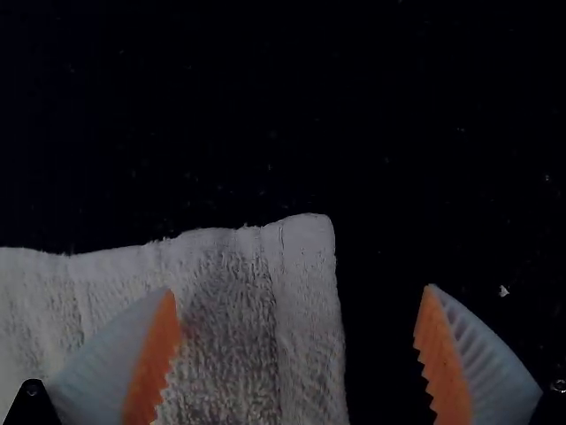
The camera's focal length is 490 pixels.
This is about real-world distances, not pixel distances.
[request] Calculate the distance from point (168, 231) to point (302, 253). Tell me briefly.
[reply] ~1.5 in
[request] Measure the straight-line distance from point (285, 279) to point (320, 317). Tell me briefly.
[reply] approx 0.5 in
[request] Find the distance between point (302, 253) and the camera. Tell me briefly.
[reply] 4.6 in or so.
